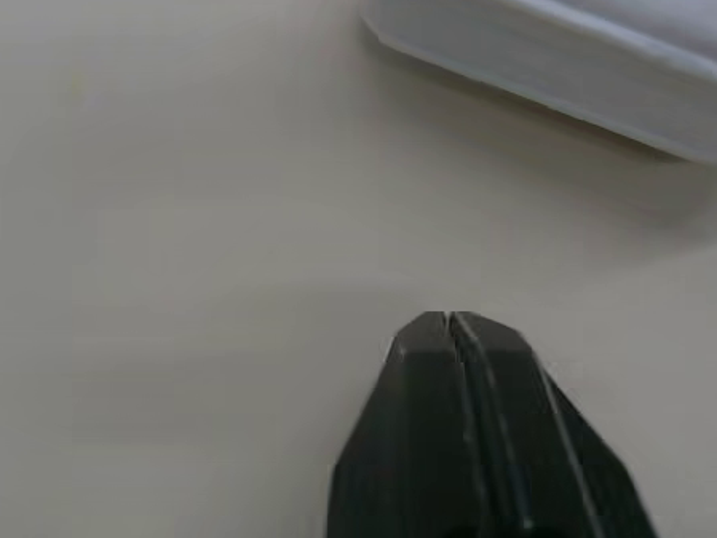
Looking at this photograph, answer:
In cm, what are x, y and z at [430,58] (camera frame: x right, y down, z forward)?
(1.3, -3.9, 11.7)

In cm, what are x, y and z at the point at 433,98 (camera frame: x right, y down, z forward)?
(1.5, -3.3, 12.4)

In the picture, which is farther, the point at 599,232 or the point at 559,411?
the point at 599,232

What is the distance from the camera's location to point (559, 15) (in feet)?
0.32

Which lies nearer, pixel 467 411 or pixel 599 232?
pixel 467 411

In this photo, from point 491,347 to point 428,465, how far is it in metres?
0.02

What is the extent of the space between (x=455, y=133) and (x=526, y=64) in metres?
0.02

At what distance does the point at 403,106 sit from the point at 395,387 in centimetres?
7.1

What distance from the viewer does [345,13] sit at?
0.422ft

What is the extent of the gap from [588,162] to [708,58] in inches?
1.17

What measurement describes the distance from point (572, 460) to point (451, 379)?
0.02 m

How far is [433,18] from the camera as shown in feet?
0.36

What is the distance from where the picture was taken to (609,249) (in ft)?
0.37

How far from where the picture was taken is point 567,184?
0.12m

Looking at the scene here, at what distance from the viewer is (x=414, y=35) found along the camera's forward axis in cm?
11.5

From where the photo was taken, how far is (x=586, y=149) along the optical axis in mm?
119

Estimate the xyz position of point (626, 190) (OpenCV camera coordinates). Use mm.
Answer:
(50, -15, 116)

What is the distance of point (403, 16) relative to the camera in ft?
0.37

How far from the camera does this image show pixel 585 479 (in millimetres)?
59
